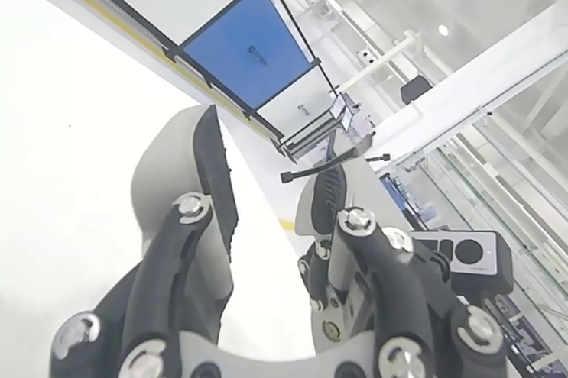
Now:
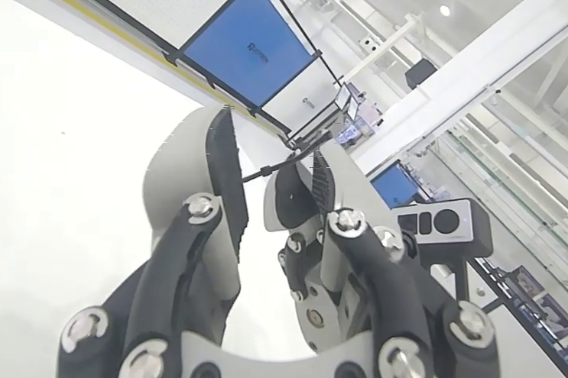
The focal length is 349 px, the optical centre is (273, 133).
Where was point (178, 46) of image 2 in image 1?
[178, 42]
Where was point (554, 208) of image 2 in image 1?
[535, 232]
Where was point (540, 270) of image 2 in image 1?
[518, 292]
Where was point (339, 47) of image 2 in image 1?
[338, 57]
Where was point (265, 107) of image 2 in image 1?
[260, 110]
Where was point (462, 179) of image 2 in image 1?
[448, 197]
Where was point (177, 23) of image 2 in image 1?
[180, 20]
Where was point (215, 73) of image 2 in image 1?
[213, 73]
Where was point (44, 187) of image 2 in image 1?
[49, 180]
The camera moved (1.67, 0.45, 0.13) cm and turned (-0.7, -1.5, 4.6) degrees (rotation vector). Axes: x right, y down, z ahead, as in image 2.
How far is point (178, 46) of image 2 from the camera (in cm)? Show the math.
Same point in image 1: (178, 42)
Lens distortion: small
With the camera's turn undone = (178, 42) rotated by (0.7, 1.5, -4.6) degrees = (180, 46)
Shift in x = 180 - 178 = 2 px, too small to triangulate
Estimated depth: about 284.2 cm
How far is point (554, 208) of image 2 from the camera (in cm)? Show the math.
Same point in image 1: (535, 232)
Lens distortion: small
With the camera's turn undone = (535, 232) rotated by (0.7, 1.5, -4.6) degrees = (556, 207)
Shift in x = 556 - 554 = 2 px, too small to triangulate
Estimated depth: about 523.0 cm
